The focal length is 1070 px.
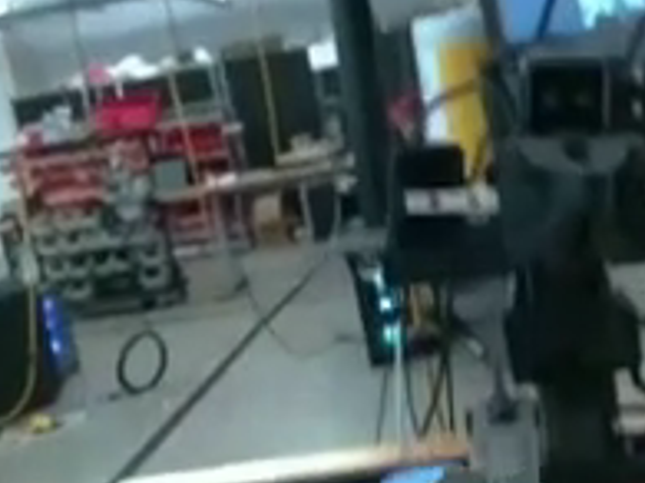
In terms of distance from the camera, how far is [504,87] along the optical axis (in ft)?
2.190

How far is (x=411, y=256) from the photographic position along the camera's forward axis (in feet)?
1.948

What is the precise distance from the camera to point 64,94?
4.617 meters

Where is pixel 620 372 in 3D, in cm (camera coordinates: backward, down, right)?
(-73.5, 9.2, 20.9)

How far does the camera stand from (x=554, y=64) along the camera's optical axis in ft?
1.955

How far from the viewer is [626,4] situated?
110.9 centimetres

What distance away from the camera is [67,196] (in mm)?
4604

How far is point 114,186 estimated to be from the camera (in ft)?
15.127

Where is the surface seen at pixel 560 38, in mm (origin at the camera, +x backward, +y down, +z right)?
(-1006, -188, 224)

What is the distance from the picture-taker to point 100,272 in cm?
461.1

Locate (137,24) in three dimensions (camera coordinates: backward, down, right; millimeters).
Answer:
(-4606, -891, -760)

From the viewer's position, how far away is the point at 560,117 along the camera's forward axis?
596 mm
